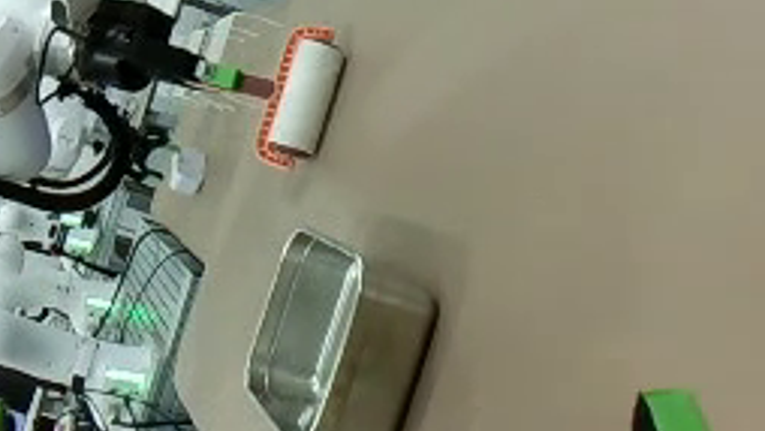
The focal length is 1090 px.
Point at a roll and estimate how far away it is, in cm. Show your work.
Pixel: (317, 70)
Edge pixels: (288, 153), (324, 44)
Apparent span = sqrt((324 - 288)^2 + (153 - 44)^2) = 115 px
Actual span: about 10.4 cm
Distance from the camera = focal length * actual span / apparent span = 1090 * 10.4 / 115 = 98.6 cm
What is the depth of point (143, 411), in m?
2.133
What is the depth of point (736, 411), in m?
0.378
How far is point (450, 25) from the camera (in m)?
0.784
